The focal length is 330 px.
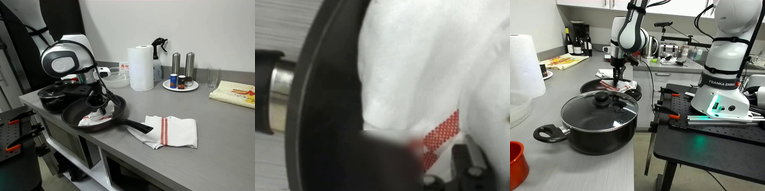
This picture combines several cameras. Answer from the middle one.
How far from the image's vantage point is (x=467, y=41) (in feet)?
0.470

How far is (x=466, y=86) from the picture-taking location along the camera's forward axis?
5.79 inches

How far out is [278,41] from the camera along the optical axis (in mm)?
207

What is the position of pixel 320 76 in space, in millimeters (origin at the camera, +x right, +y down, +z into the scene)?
(-28, -8, 157)

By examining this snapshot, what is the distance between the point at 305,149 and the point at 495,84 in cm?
9.6

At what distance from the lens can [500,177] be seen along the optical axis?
0.433 ft

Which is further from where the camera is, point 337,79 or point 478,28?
point 337,79

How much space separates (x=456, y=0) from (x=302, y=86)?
0.076m

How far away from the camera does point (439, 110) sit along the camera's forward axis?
6.20 inches

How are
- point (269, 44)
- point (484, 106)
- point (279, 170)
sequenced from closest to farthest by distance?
point (484, 106), point (269, 44), point (279, 170)

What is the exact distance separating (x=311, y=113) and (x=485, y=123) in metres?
0.082

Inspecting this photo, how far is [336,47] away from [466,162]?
0.253 feet

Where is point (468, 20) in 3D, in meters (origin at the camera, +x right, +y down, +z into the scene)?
(0.037, -0.032, 0.141)

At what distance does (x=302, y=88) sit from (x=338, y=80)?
25mm

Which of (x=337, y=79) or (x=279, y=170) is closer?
(x=337, y=79)

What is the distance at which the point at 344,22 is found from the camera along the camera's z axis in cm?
14.9

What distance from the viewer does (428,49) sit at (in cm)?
14.8

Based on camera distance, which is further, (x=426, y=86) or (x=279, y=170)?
(x=279, y=170)

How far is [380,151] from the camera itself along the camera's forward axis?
0.717 feet

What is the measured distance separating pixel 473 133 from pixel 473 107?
1.2cm

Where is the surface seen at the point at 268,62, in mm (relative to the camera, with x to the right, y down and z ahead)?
(-51, -15, 162)

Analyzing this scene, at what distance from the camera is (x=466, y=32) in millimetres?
142

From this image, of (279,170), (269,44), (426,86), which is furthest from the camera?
(279,170)
